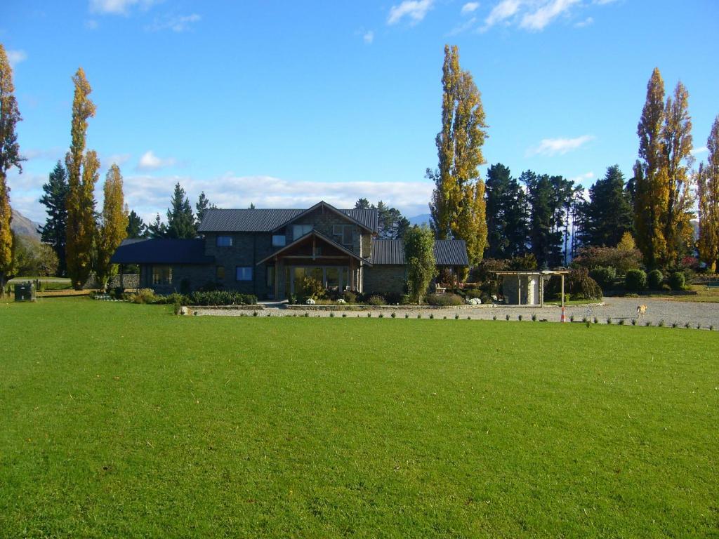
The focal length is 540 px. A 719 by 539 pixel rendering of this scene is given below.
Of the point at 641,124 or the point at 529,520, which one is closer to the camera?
the point at 529,520

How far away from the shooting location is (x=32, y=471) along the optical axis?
5.99 m

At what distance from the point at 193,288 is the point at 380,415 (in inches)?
1238

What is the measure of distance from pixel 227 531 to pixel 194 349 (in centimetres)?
880

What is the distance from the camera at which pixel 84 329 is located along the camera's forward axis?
1714 centimetres

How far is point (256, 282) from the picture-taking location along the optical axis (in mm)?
37188

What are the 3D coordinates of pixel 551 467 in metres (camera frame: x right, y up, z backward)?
(2.20, -2.27, -6.20)

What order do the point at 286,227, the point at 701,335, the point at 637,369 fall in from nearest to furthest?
the point at 637,369, the point at 701,335, the point at 286,227

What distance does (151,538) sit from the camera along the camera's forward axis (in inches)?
190

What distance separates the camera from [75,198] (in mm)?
38969

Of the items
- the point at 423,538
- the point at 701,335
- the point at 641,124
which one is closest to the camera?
the point at 423,538

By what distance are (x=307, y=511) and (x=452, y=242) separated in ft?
117

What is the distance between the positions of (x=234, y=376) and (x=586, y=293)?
29451 mm

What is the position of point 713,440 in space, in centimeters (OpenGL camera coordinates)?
(458, -221, -701)

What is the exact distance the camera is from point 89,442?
6793 mm

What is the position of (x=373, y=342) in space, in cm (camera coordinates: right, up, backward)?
(40, -202, -1488)

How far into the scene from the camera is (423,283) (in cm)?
2911

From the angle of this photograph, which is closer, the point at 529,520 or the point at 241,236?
the point at 529,520

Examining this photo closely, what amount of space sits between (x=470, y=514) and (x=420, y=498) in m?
0.52

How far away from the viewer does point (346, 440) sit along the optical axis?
689 centimetres

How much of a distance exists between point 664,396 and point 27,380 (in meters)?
11.2

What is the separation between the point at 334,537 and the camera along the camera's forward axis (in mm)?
4832

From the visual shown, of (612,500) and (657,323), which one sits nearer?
(612,500)
